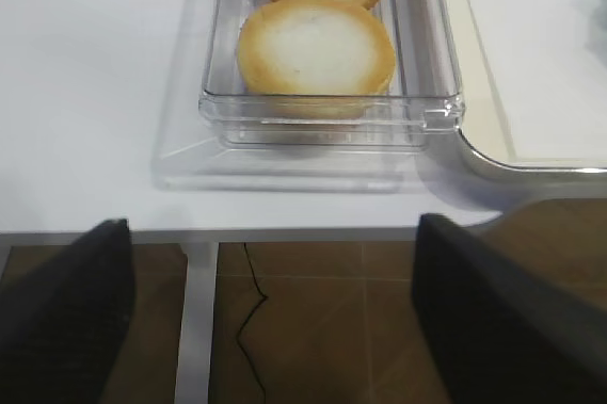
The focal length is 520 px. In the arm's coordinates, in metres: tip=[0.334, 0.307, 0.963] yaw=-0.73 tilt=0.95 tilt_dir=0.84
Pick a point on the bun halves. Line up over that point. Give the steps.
Bun halves: at (316, 43)
Going straight down, the gripper lands at: (267, 382)
Gap right in the image ≈ 0.031 m
Gap up in the image ≈ 0.180 m
Image right, in the arm's axes = (cos(yaw), sin(yaw)) = (cos(-0.73), sin(-0.73)) = (0.745, -0.667)
Image up, in the arm's axes = (-sin(yaw), cos(yaw)) = (0.667, 0.745)
Move = gap right × image right + gap up × image up = 0.031 × (0.745, -0.667) + 0.180 × (0.667, 0.745) = (0.143, 0.113) m
Target = tip + move = (0.334, 0.307) + (0.143, 0.113) = (0.477, 0.420) m
Length of the move = √(0.143² + 0.113²) = 0.182 m
Already lined up (within 0.02 m)? 0.182 ≥ 0.02, so no
